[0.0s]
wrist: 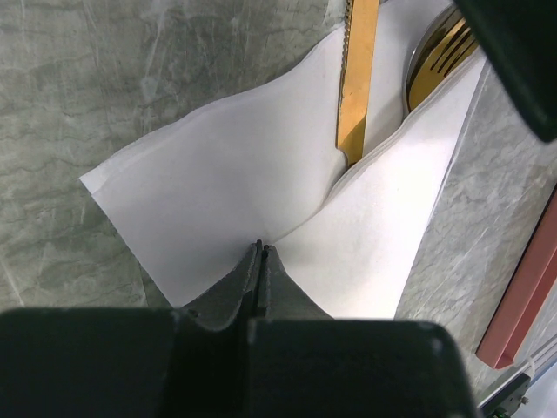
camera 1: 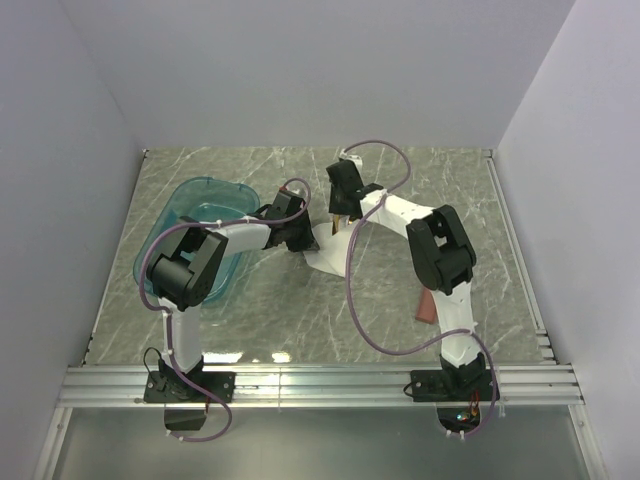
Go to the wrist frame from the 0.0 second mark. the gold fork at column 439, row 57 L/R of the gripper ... Right
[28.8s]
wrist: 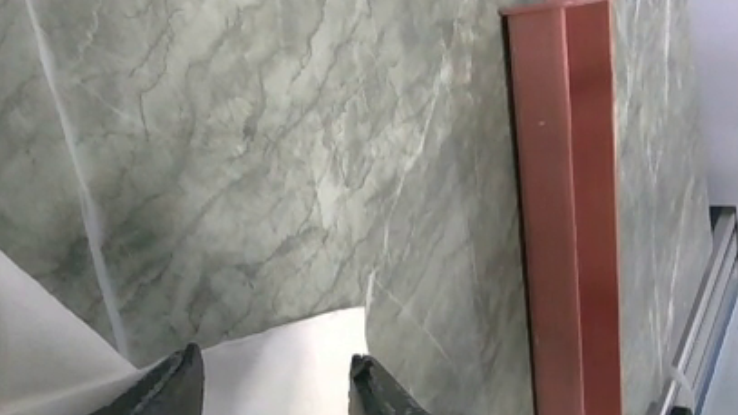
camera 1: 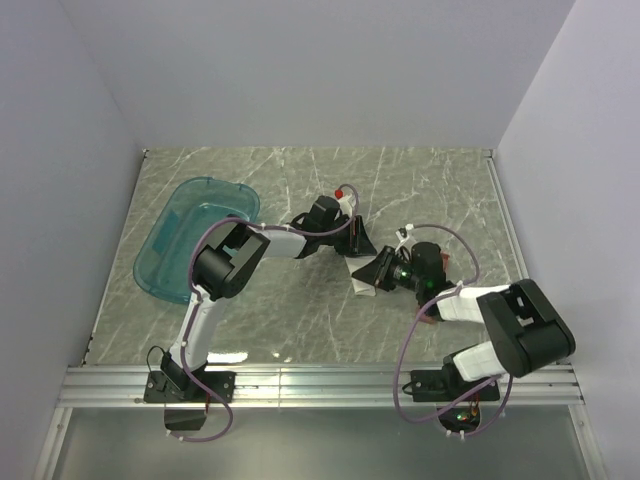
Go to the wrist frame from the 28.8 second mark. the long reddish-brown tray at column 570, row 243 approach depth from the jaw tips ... 9.6 cm
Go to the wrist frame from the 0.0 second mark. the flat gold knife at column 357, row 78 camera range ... 14.5 cm
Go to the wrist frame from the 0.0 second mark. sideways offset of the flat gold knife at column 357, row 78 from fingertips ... 3.9 cm right
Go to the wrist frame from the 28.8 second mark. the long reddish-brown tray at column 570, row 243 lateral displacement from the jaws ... 10.4 cm right
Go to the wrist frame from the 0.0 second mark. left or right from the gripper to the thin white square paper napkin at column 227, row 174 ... Left
